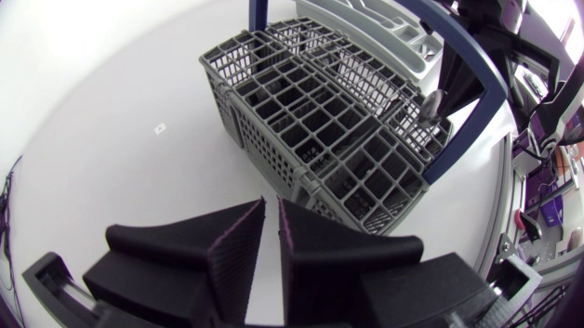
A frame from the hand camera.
Checking: how far is the thin utensil located at <432, 103> from the surface at <237, 98>? No need to be exact. Say it as you would aloud. -> sixteen centimetres
Which is the more distant of the surface at <316, 57> and the thin utensil located at <432, 103>? -> the surface at <316, 57>
what is distance of the surface at <190, 78> to the camera
No need to be exact. Say it as you would aloud. -> thirty-two centimetres
Which sits closer to the camera, the surface at <372, 122> or the surface at <450, 179>, in this frame? -> the surface at <372, 122>
Of the surface at <286, 178> and the surface at <407, 187>, which is a longer way from the camera? -> the surface at <286, 178>
